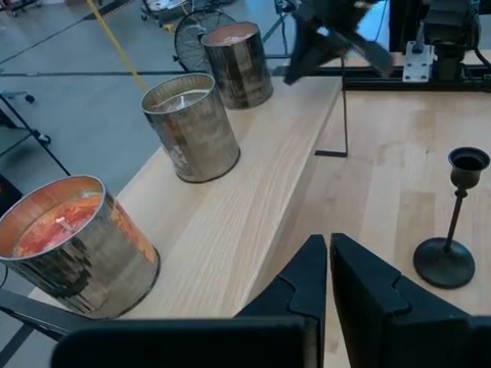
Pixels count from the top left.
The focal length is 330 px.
Fingertips: closer than 20 cm to the black candle stick holder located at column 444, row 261?

No.

